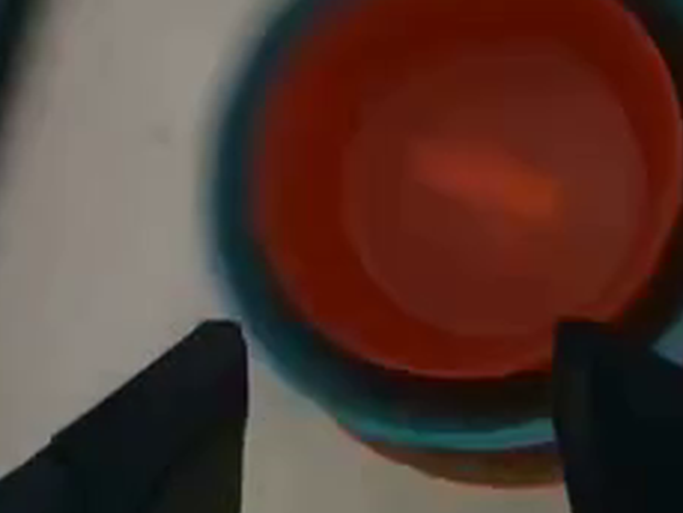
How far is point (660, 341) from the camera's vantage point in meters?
0.225

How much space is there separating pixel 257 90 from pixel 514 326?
0.095 m

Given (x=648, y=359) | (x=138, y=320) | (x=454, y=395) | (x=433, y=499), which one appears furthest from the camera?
(x=138, y=320)

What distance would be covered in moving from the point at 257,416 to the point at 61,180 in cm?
14.5

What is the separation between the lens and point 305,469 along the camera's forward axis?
0.373 metres

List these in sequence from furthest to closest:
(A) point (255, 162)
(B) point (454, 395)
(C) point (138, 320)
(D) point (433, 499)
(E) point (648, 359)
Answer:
(C) point (138, 320), (D) point (433, 499), (A) point (255, 162), (B) point (454, 395), (E) point (648, 359)

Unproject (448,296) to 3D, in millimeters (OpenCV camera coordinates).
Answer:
(30, 11, 271)

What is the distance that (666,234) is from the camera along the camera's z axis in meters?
0.238

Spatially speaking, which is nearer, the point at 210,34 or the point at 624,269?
the point at 624,269

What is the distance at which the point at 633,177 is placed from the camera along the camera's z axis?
0.255 m

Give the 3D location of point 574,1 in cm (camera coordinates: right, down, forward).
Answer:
(6.1, -6.7, 25.0)

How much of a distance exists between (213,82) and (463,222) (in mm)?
174

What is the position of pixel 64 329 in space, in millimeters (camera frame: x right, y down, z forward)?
(-122, 32, 424)

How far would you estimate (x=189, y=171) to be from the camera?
0.408 m

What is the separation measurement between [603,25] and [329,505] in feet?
0.678

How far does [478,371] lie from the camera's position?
241 mm

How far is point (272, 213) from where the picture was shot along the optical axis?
0.863ft

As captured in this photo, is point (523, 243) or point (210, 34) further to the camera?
point (210, 34)

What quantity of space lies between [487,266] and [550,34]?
0.216ft

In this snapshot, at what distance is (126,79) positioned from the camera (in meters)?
0.427

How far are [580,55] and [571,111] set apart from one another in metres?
0.015

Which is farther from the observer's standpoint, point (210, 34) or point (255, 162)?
point (210, 34)

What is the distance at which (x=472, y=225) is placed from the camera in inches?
10.76
